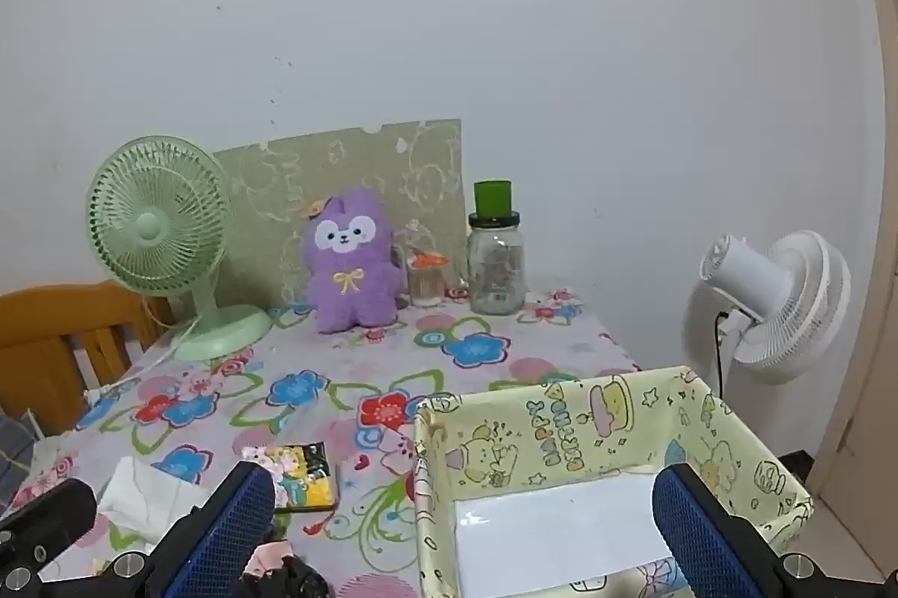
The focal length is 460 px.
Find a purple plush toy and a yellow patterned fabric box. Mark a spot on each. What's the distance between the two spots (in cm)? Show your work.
Purple plush toy: pixel (356, 281), depth ≈ 62.4 cm
Yellow patterned fabric box: pixel (567, 432), depth ≈ 30.3 cm
Difference in the image plane ≈ 26.1 cm
Depth difference = 62.4 - 30.3 = 32.1 cm
Distance = √(difference in the image plane² + depth difference²) = √(26.1² + 32.1²) = 41.4 cm
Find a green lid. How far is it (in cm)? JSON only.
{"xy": [492, 194], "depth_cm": 59.4}
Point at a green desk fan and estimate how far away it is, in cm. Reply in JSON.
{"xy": [158, 214], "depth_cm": 45.8}
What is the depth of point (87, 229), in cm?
44.7
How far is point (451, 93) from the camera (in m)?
0.65
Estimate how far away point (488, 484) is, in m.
0.31
